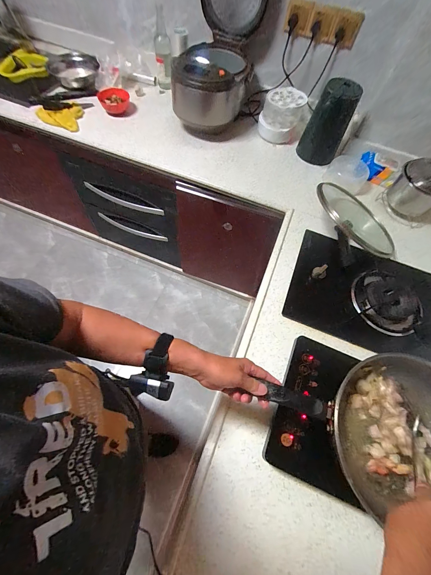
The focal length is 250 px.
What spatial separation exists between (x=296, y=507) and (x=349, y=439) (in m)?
0.17

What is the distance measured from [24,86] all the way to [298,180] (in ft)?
4.40

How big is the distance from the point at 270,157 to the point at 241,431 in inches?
37.98

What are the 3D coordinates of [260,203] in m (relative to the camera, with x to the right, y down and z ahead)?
(0.157, -0.294, 0.872)

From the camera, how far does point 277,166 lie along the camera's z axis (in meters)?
0.97

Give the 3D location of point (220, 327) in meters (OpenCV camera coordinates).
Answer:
(0.027, 0.238, 1.465)

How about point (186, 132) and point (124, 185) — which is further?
point (124, 185)

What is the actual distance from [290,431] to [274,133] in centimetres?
104.4

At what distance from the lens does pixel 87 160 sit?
1.09 m

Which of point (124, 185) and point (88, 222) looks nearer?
point (124, 185)

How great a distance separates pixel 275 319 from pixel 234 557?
491mm

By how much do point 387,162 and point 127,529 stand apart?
125.1 centimetres

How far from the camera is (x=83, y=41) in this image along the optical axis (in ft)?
3.75

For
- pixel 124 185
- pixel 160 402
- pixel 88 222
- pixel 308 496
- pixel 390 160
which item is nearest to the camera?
pixel 308 496

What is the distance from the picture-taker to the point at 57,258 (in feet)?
5.38

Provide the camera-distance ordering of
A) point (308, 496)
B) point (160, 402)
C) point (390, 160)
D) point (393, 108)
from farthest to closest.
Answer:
point (160, 402) → point (390, 160) → point (393, 108) → point (308, 496)

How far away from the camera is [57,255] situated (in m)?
1.64

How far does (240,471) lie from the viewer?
20.60 inches

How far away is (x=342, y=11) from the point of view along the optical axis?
2.579 ft

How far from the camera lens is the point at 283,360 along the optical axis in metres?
0.63

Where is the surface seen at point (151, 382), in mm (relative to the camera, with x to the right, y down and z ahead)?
(-103, 153, 402)

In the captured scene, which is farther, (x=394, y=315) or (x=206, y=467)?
(x=394, y=315)

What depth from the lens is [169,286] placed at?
1517 millimetres
